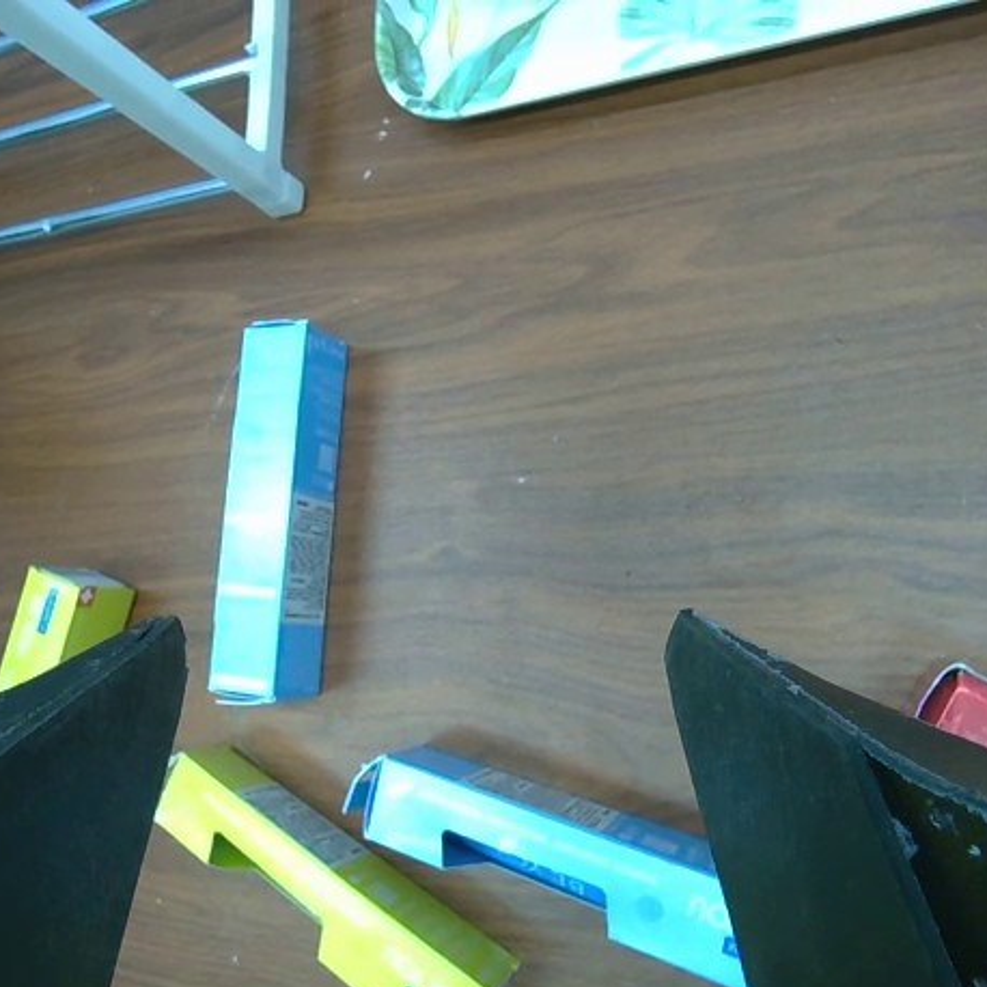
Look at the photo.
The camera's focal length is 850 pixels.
Input: Suppose the blue carton seen at (292, 376) gets nudged to the left in the picture; would it end up more centred?
Output: no
Input: In the camera image, if the gripper moves a little to the left, is it moving away from or toward the shiny bar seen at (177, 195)?
Output: toward
Input: Which way does the blue carton seen at (292, 376) travel if it's shoved inward, toward the photo's middle, left or right?
Output: right
